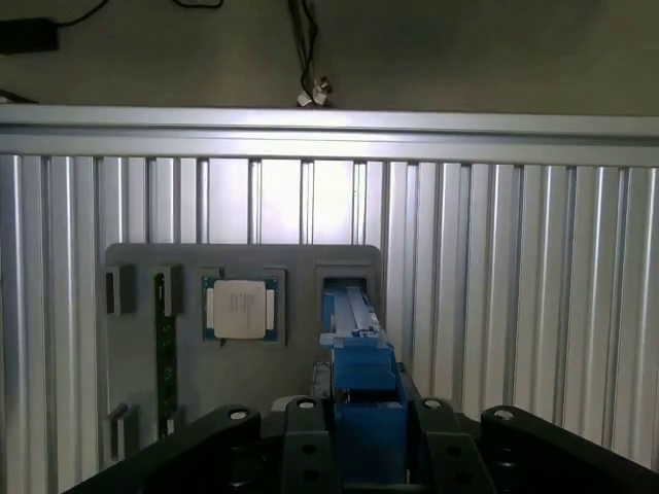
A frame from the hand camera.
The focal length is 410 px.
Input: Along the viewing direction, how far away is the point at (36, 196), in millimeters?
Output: Along the camera's viewing axis, the point at (36, 196) is 300 mm out.
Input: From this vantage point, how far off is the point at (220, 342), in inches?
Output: The point at (220, 342) lies at roughly 11.8 in from the camera.
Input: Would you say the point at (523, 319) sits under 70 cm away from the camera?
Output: Yep.
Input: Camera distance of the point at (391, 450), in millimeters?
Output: In camera coordinates, the point at (391, 450) has a depth of 109 mm.
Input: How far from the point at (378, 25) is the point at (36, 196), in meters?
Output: Straight-line distance, the point at (36, 196) to the point at (378, 25): 1.032 m.
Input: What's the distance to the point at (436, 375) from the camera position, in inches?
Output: Measured from the camera, the point at (436, 375) is 12.1 in away.
